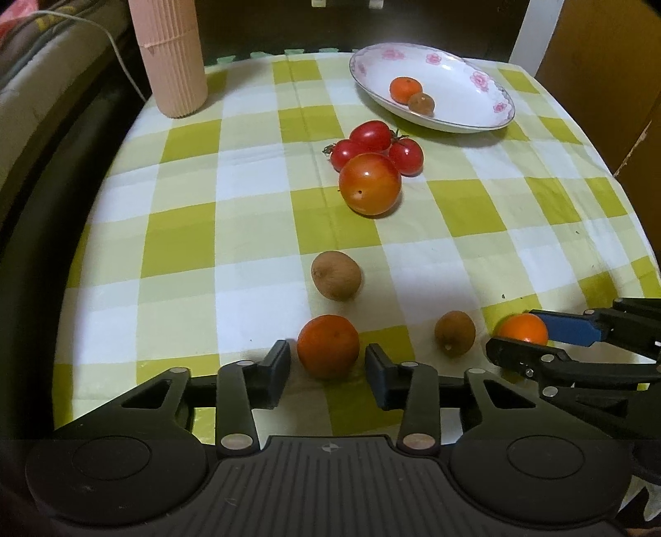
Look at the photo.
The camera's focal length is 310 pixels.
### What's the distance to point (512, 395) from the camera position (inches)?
2.9 in

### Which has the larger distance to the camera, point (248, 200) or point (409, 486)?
point (248, 200)

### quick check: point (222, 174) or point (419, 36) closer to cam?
point (222, 174)

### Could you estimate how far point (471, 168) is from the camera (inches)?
9.5 in

